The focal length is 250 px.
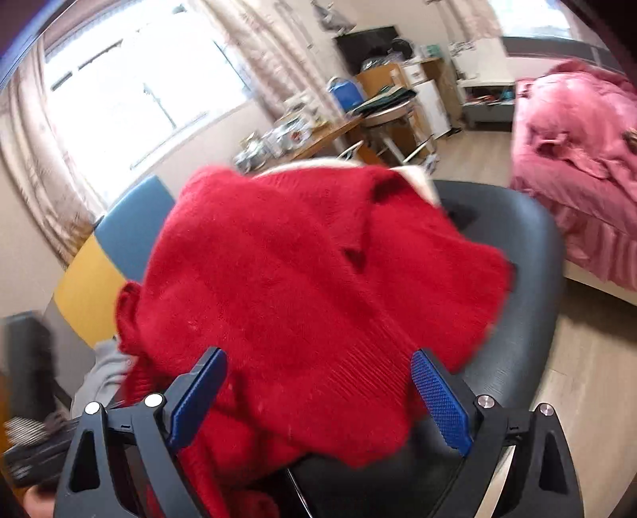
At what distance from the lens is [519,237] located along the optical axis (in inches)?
7.97

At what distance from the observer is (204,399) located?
0.274 ft

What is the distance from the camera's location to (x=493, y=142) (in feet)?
4.132

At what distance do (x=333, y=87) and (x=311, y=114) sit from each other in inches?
18.81

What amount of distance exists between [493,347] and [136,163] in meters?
1.501

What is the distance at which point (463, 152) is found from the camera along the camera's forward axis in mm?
1346

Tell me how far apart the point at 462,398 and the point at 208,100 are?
1.630 metres

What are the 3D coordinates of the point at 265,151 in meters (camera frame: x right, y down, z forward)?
(-0.269, -0.657, 1.116)

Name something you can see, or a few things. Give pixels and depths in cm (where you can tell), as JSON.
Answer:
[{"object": "sweater", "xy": [303, 287]}, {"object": "pink quilted bedcover", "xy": [577, 159]}, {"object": "round black table", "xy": [518, 279], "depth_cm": 17.9}]

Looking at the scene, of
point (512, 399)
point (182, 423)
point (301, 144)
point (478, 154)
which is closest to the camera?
point (182, 423)

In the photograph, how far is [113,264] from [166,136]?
75.8 cm

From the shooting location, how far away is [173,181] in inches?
41.36

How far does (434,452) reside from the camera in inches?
5.28

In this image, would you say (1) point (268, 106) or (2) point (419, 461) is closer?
(2) point (419, 461)

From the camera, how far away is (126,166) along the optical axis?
900mm

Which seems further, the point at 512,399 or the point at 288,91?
the point at 288,91

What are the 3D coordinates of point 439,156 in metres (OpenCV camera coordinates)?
(0.869, -0.874, 1.437)

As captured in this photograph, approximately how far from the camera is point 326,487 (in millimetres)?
148
